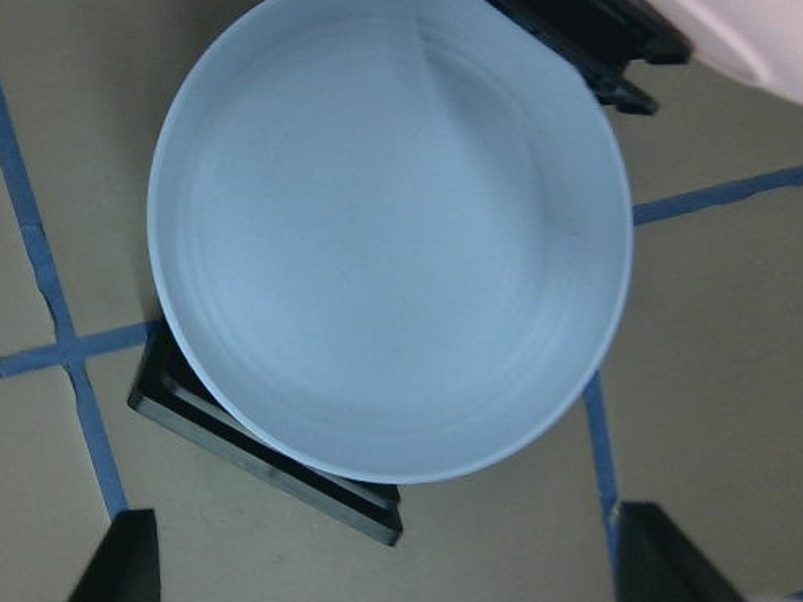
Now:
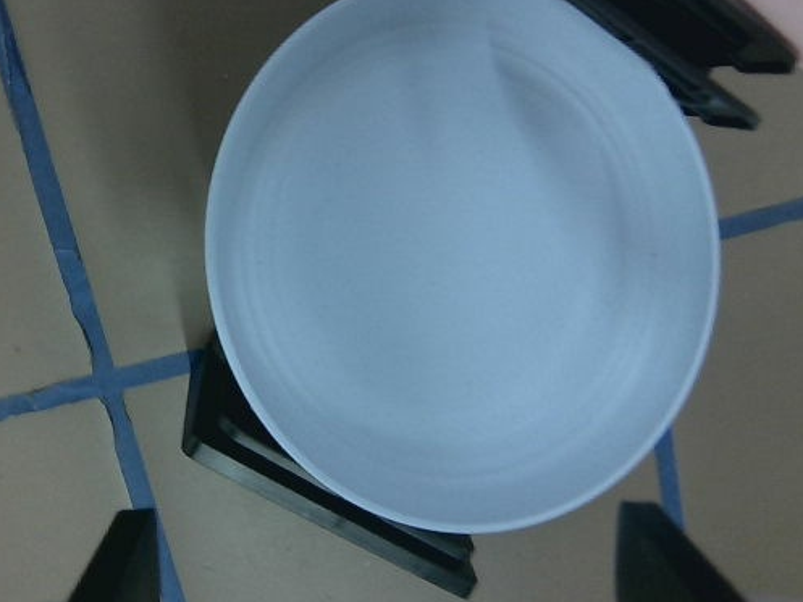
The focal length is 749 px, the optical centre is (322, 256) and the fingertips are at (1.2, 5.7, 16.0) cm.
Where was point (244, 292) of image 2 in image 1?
[187, 263]
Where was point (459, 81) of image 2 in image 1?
[392, 71]
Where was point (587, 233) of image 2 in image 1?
[513, 211]
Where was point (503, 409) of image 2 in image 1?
[436, 372]
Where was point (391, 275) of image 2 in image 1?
[328, 250]
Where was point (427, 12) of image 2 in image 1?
[359, 8]
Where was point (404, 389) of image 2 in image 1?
[343, 357]
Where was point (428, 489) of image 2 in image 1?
[361, 445]
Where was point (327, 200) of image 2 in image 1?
[266, 182]
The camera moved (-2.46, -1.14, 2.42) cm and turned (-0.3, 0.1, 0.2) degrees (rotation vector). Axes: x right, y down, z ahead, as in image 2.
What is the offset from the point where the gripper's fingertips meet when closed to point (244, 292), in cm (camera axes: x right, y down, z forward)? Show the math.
In image 1: (187, 263)
Lens distortion: small
Corrected for the turn = (187, 263) rotated by (0.3, -0.1, -0.2) degrees = (186, 260)
Parallax in x = 186 - 244 = -58 px
Pixels from centre = 186 - 322 = -136 px
Depth = (focal length · move right - pixels from centre · move ahead) / parallax = (749 · (-2.46) - (-136) · 2.42) / (-58) = (-1842.54 - (-329.12)) / (-58) = -1513.42 / (-58) = 26.1 cm
Right of the camera = (x - centre x) · depth / focal length = (244 - 322) · 26.1 / 749 = -2.7 cm
Down from the camera = (y - centre y) · depth / focal length = (292 - 256) · 26.1 / 749 = 1.3 cm
Offset = (right, down, depth) - fingertips = (-2.7, 1.3, 26.1) - (1.2, 5.7, 16.0) = (-3.9, -4.4, 10.1) cm
Would the fingertips close on that exact spot? no
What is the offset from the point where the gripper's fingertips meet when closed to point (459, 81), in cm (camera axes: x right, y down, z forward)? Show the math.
In image 1: (392, 71)
Lens distortion: small
Corrected for the turn = (392, 71) rotated by (0.3, -0.1, -0.2) degrees = (390, 67)
Parallax in x = 390 - 459 = -69 px
Pixels from centre = 390 - 322 = 68 px
Depth = (focal length · move right - pixels from centre · move ahead) / parallax = (749 · (-2.46) - 68 · 2.42) / (-69) = (-1842.54 - 164.56) / (-69) = -2007.1 / (-69) = 29.1 cm
Right of the camera = (x - centre x) · depth / focal length = (459 - 322) · 29.1 / 749 = 5.3 cm
Down from the camera = (y - centre y) · depth / focal length = (81 - 256) · 29.1 / 749 = -6.8 cm
Offset = (right, down, depth) - fingertips = (5.3, -6.8, 29.1) - (1.2, 5.7, 16.0) = (4.1, -12.5, 13.1) cm
Would the fingertips close on that exact spot? no
